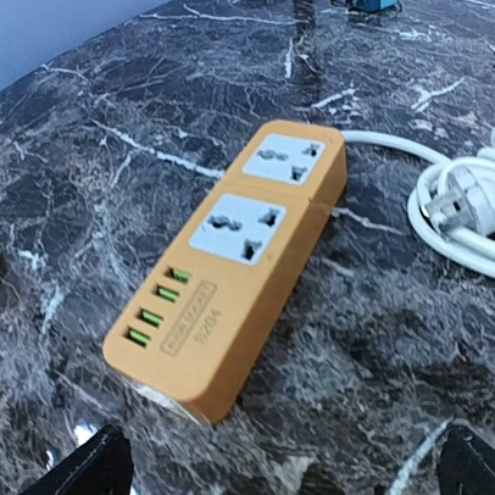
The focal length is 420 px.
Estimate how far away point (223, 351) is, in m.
0.144
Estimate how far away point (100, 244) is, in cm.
23.0
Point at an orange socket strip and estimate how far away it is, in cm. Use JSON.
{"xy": [190, 334], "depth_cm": 14.9}
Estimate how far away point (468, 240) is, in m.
0.176
